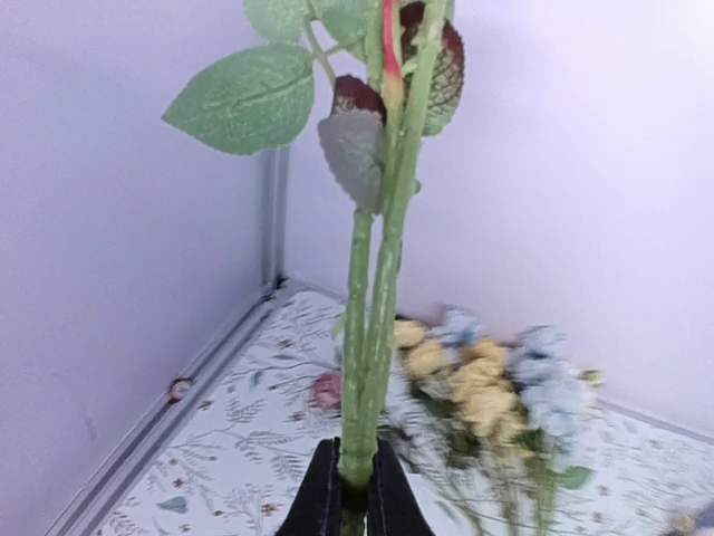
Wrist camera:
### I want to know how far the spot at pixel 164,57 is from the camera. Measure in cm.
27.9 cm

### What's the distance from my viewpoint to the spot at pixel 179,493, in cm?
31.6 cm

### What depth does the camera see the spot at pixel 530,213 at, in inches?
15.9 in

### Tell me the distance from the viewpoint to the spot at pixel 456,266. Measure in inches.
18.6 in

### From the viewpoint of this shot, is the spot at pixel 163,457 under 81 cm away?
Yep

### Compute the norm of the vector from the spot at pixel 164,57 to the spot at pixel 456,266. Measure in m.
0.405 m

